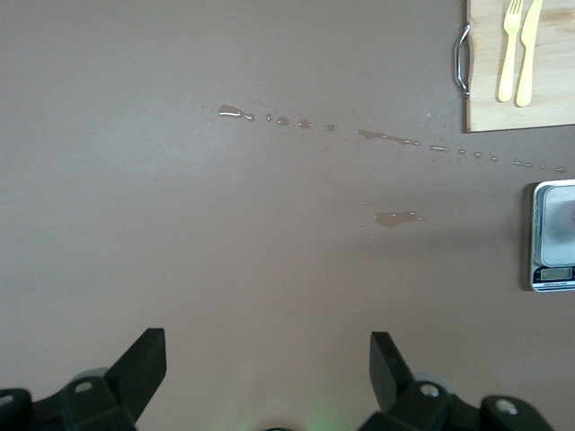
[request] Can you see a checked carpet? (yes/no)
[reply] no
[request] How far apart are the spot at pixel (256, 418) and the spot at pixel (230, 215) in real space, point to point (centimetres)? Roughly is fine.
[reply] about 42cm
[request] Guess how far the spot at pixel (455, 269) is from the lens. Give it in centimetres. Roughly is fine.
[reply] about 65cm
